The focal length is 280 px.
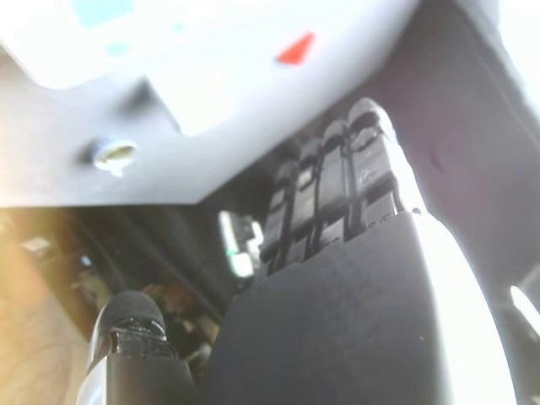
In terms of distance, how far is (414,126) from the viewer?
0.770 m

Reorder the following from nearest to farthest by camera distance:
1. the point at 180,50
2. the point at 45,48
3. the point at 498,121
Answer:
the point at 45,48 < the point at 180,50 < the point at 498,121

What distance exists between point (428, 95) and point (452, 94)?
0.059 metres

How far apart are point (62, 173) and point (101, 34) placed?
0.654 feet

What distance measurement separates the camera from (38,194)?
0.951 ft

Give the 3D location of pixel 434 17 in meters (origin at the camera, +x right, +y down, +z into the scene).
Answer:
(0.312, -0.427, 0.589)

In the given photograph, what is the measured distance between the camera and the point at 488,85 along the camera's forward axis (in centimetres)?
62.7

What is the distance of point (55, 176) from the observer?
28.4 cm

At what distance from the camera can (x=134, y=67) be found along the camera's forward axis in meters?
0.228

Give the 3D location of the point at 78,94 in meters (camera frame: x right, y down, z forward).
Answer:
(-0.165, -0.095, 0.215)

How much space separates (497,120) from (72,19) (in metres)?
0.787

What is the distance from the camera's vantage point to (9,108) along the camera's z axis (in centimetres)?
18.6

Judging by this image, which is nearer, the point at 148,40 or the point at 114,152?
the point at 148,40

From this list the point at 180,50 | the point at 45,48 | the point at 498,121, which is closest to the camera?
the point at 45,48

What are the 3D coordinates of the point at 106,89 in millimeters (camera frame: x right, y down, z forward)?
(-151, -105, 228)

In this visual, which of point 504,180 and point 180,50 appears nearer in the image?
point 180,50

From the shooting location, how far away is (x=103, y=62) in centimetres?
16.6

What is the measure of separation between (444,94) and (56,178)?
80.0 centimetres

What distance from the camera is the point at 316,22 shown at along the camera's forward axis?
13.77 inches

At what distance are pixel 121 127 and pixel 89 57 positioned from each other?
14.0 cm

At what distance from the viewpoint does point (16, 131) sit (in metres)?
0.206

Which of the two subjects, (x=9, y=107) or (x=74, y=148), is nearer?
(x=9, y=107)

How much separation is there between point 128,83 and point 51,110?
6.2cm
